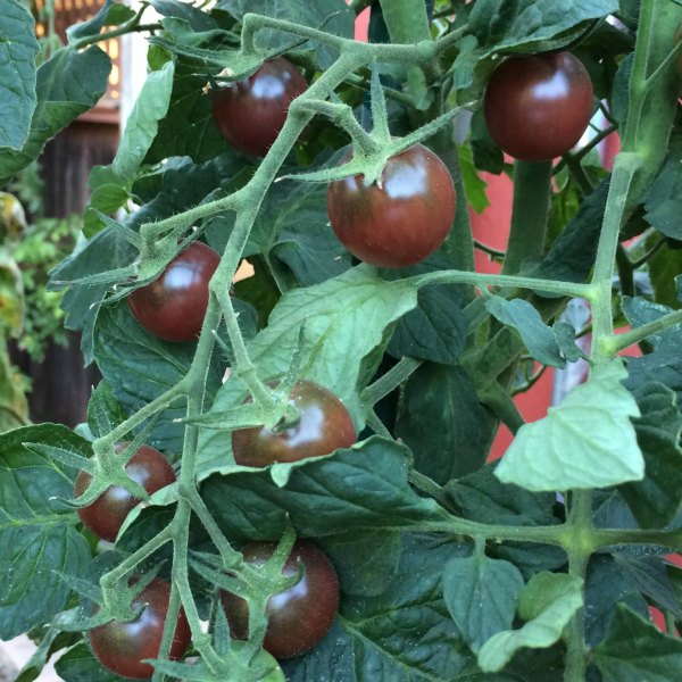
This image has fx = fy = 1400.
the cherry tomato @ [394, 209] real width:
3.0 cm
